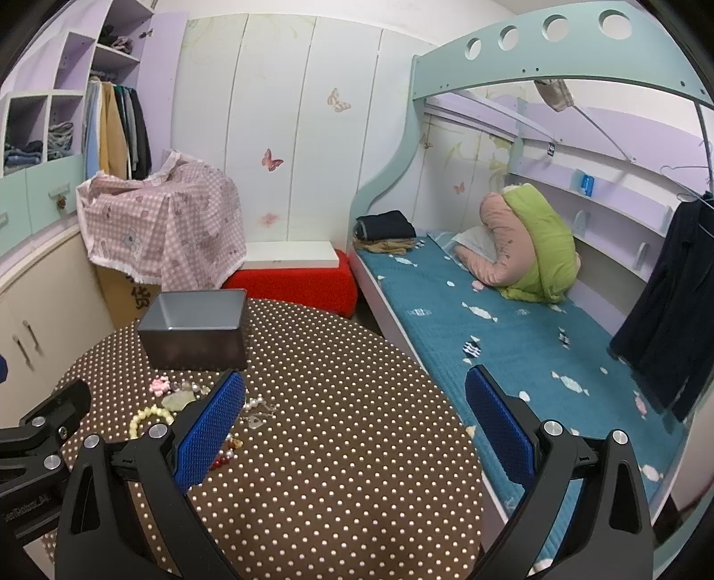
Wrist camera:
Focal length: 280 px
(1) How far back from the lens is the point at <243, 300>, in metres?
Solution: Roughly 0.355 metres from the viewpoint.
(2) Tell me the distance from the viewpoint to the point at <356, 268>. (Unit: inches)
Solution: 62.1 inches or so.
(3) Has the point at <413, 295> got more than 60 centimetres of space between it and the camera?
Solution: yes
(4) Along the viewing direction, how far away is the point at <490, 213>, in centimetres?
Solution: Maybe 136.7 centimetres.
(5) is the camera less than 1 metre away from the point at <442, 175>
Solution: no
